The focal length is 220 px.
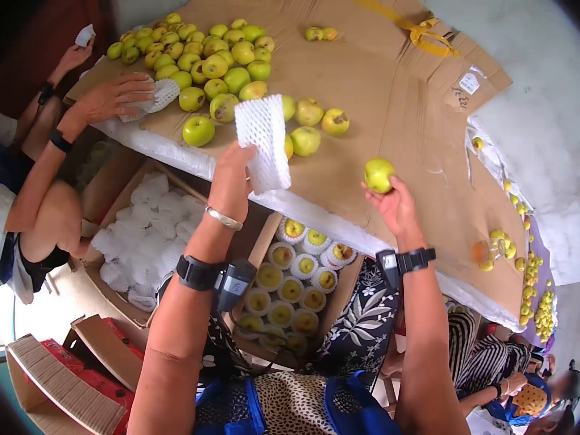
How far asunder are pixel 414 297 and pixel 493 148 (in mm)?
994

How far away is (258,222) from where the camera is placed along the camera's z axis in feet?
2.233

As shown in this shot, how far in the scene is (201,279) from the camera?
0.233 metres

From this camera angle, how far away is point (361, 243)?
0.427 m

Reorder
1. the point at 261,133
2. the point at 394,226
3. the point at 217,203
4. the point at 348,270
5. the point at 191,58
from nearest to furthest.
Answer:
the point at 217,203 → the point at 261,133 → the point at 394,226 → the point at 191,58 → the point at 348,270

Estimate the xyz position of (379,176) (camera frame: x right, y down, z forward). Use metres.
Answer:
(0.146, -0.069, 0.341)

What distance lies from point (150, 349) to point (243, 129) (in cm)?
31.5

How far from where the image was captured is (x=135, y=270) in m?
0.519

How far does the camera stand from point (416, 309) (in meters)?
0.299

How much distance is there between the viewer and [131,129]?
0.366 metres

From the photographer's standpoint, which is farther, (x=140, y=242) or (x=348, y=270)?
(x=348, y=270)

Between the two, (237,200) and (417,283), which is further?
(417,283)

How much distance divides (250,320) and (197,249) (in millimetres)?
401

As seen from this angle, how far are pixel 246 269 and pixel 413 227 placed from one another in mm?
268

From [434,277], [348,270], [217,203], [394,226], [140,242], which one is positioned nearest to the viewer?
[217,203]

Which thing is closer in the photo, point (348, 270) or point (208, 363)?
point (208, 363)

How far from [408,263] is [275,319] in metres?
0.408

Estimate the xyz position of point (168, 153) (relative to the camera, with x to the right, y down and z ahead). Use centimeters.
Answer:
(-24.5, -13.0, 38.7)

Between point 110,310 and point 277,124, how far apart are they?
0.881m

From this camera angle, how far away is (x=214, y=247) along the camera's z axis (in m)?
0.239

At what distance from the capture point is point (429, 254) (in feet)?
1.035

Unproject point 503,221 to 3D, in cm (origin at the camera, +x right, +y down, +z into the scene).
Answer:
(93.6, 0.6, 63.5)

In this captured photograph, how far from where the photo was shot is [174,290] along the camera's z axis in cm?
23.0
